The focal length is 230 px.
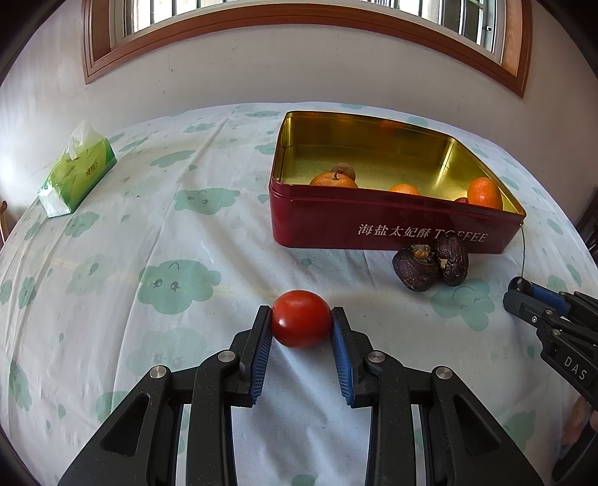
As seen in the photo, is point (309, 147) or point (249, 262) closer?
point (249, 262)

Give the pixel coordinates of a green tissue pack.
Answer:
(77, 173)

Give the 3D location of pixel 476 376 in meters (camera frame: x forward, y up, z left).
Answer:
(0.099, -0.080, -0.113)

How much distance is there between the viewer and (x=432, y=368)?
10.7 centimetres

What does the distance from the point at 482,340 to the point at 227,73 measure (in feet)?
2.374

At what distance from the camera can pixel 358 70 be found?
46.0 cm

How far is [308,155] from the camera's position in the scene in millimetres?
259

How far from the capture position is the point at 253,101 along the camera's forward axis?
0.529 meters

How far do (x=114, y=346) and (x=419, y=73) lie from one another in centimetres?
80.8

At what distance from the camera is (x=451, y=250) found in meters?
0.129

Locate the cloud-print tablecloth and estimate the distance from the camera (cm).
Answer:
(150, 242), 16.5 cm

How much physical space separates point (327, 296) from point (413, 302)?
0.059 m

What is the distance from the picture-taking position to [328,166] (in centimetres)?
24.4

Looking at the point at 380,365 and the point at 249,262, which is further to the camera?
the point at 249,262

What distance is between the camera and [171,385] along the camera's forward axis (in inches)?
2.38

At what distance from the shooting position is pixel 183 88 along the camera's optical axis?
0.472 metres

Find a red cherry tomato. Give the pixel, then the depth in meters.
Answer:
(301, 319), 0.100 meters

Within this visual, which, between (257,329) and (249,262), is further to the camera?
(249,262)

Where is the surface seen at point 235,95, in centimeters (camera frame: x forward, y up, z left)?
(51.0, 43.7, 18.0)
